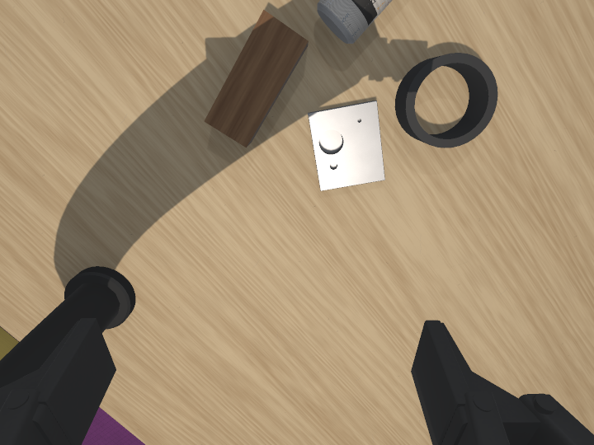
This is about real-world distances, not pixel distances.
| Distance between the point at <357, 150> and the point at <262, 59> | 15 cm |
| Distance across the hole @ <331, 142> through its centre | 3 cm |
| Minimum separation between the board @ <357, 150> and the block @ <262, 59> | 4 cm |
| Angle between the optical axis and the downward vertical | 19° |
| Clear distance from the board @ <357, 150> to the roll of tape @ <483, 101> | 2 cm |
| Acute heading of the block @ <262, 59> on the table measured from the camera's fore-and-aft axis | 30° |
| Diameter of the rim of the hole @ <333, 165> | 1 cm |
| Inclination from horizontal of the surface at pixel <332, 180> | 0° |
